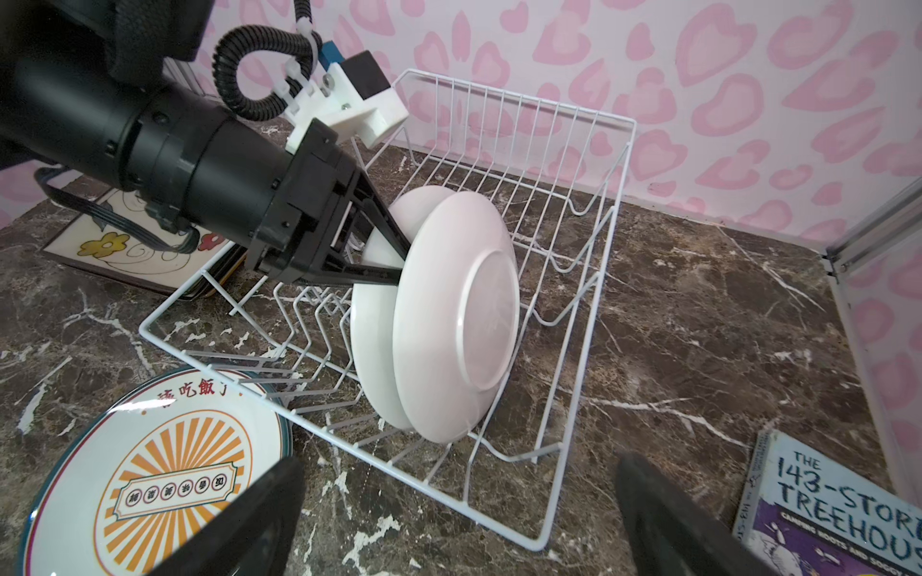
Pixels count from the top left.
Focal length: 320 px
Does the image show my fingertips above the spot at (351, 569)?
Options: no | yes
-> yes
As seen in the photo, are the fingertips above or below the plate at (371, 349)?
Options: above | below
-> below
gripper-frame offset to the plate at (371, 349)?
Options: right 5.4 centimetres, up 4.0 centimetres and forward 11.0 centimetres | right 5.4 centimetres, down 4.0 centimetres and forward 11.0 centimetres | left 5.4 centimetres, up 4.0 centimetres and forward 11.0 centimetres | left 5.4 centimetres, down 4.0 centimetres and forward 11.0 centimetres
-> left 5.4 centimetres, down 4.0 centimetres and forward 11.0 centimetres
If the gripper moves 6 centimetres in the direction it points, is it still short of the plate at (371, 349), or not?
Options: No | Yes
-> Yes
